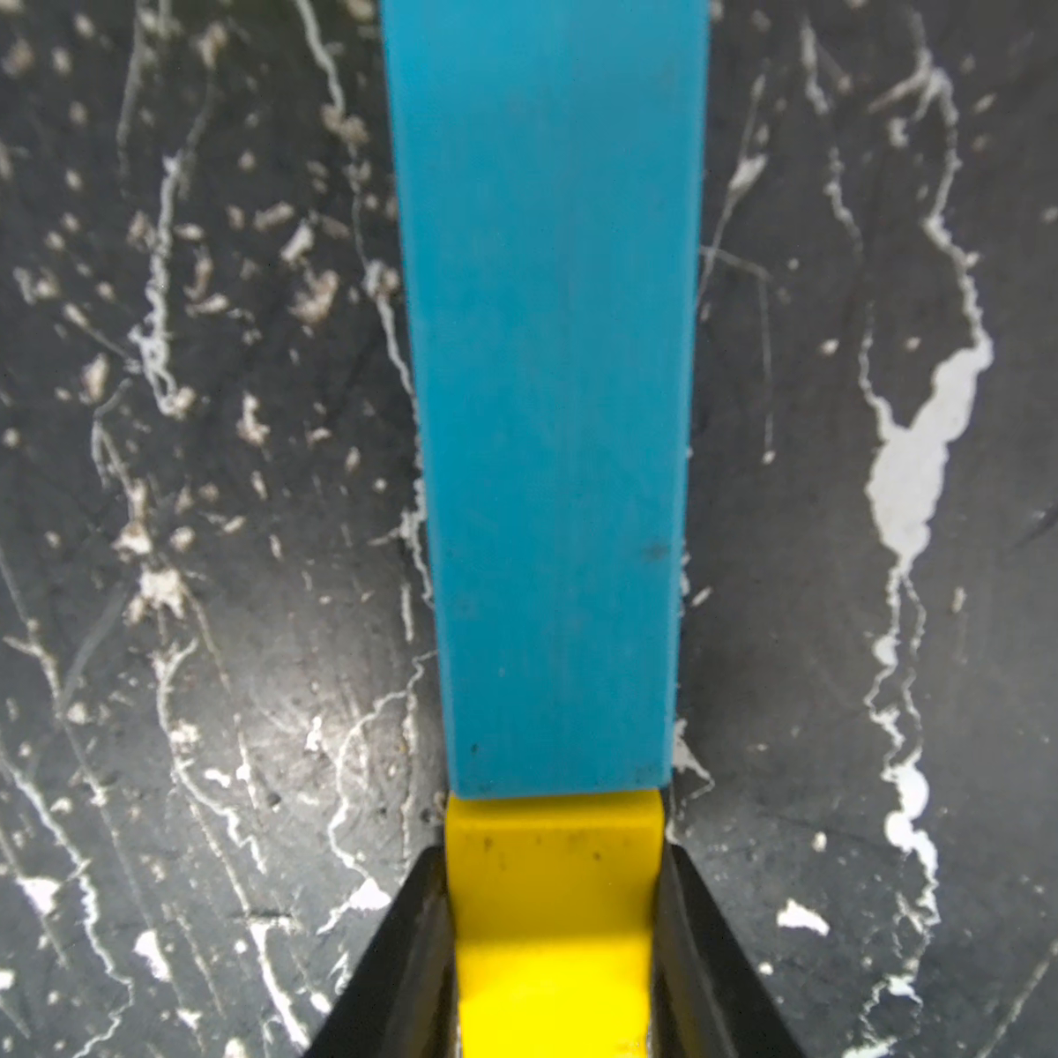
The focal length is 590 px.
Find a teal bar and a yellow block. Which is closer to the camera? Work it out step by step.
Teal bar: at (544, 97), depth ~ 5.3 cm
Yellow block: at (550, 861), depth ~ 8.0 cm
Comparison: 5.3 < 8.0
Closer: teal bar
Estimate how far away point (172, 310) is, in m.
0.071
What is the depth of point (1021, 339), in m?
0.078
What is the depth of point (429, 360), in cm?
6.0
